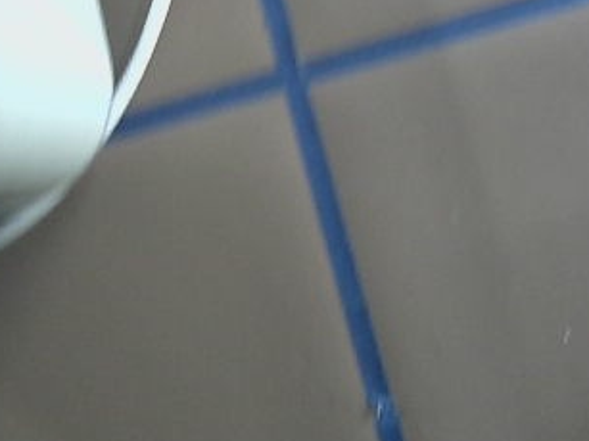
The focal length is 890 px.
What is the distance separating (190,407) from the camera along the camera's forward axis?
0.36m

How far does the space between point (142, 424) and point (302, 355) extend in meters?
0.07

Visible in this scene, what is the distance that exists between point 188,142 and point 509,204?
0.13 m

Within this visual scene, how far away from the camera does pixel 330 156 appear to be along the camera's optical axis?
0.35 metres

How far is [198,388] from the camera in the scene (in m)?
0.36

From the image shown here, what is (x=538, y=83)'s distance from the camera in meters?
0.34

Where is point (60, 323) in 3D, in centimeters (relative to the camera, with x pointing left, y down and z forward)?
(9.3, 4.0, 36.1)

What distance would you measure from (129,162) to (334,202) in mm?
83

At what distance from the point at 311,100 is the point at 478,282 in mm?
96

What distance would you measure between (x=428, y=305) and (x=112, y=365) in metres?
0.13

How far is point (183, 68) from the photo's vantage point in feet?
1.15

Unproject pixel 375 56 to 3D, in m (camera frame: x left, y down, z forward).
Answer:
(-0.032, -0.064, 0.346)

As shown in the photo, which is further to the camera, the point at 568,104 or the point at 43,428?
the point at 43,428

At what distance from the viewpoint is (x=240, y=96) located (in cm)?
35.0

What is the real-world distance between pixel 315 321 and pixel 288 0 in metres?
0.13

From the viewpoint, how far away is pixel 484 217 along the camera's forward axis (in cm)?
34.6

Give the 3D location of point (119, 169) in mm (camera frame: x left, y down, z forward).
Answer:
(69, -20, 355)

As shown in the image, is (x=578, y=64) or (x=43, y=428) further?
(x=43, y=428)

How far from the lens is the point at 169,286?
1.170 ft

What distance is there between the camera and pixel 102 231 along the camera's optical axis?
35.7cm
